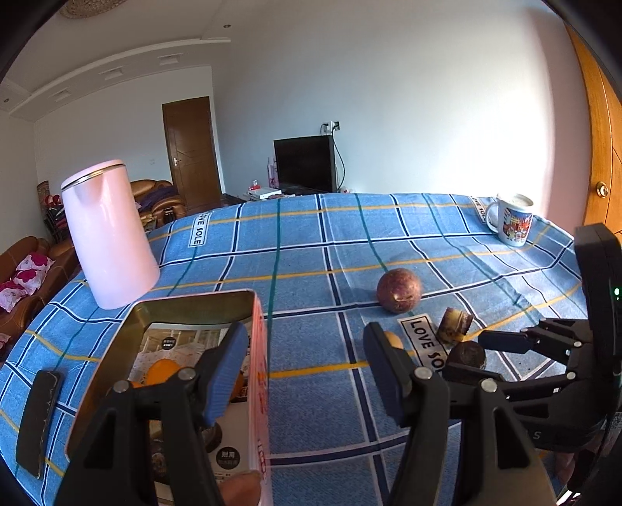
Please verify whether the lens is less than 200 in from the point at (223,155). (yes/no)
Yes
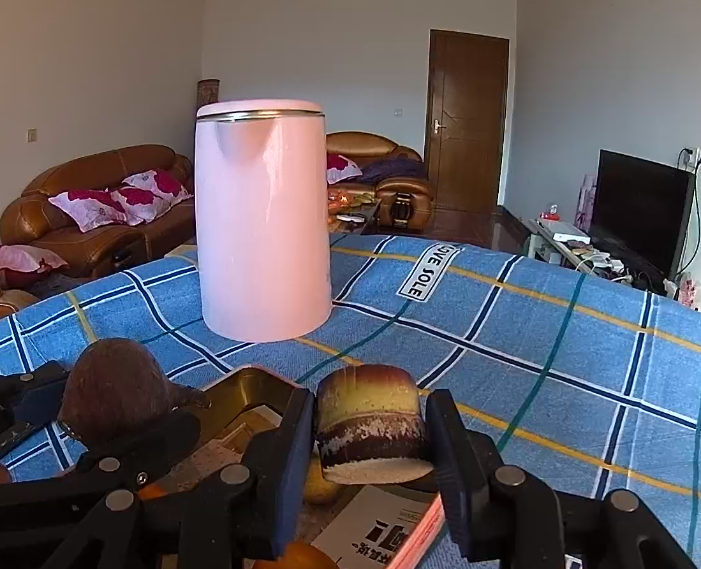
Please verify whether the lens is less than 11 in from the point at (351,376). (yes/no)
Yes
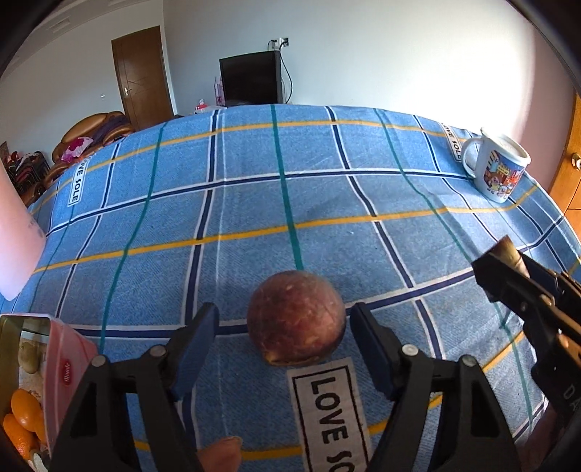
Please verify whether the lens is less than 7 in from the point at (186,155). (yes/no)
No
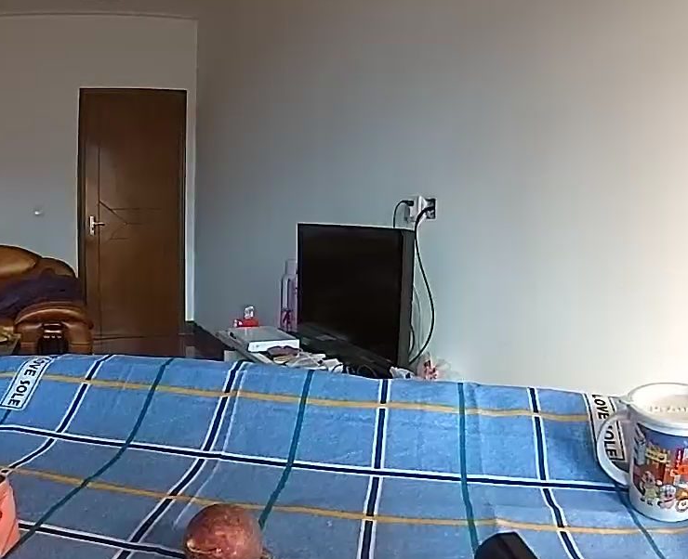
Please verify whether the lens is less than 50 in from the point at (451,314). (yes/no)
No
